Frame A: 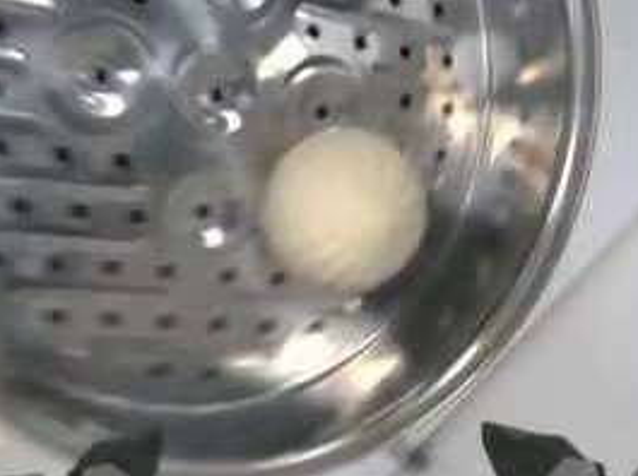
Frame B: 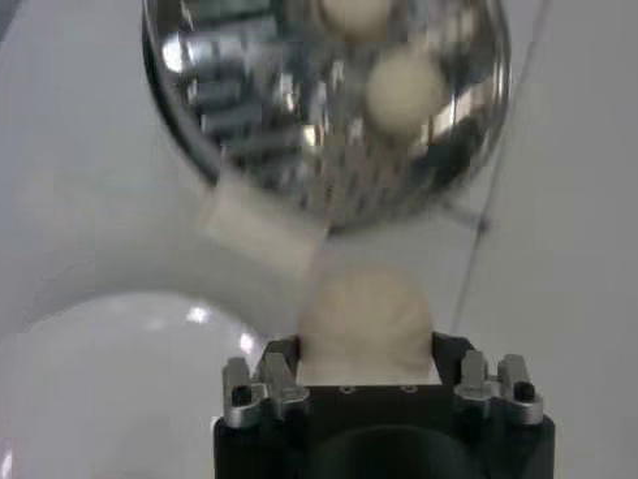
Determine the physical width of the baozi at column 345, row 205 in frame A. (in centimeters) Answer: 6.9 centimetres
